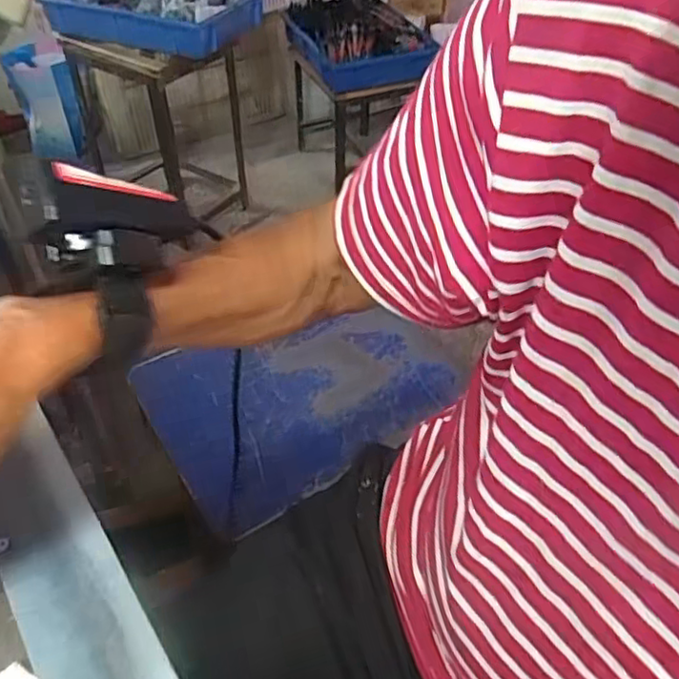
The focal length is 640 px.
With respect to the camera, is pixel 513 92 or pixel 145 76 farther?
pixel 145 76

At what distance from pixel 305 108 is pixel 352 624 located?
166.8 centimetres

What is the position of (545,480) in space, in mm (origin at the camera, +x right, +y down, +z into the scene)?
(77, 52, 246)

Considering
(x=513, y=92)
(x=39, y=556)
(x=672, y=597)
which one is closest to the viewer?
(x=513, y=92)

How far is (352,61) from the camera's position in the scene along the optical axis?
1446 mm

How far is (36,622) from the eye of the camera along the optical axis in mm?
304

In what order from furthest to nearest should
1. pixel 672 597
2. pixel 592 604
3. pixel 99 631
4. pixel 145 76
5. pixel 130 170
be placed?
pixel 130 170
pixel 145 76
pixel 99 631
pixel 592 604
pixel 672 597

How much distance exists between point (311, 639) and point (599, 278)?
30.0cm

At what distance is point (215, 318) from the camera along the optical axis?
0.32 metres

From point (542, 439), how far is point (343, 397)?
2.720 feet

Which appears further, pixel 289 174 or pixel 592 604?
pixel 289 174

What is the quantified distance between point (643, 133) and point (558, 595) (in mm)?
172

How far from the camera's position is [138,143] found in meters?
1.99

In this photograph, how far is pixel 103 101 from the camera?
1855mm

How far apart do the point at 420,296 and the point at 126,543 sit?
31.99 inches

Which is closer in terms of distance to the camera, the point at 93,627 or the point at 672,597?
the point at 672,597

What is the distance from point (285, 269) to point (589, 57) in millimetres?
192

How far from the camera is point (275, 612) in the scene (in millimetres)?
403

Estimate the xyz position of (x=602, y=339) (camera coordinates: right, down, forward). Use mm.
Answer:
(85, 0, 212)

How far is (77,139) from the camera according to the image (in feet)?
6.27

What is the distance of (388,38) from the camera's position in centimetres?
145.6

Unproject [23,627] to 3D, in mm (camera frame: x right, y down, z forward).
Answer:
(-150, 137, 303)

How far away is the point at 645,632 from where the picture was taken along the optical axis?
0.759ft
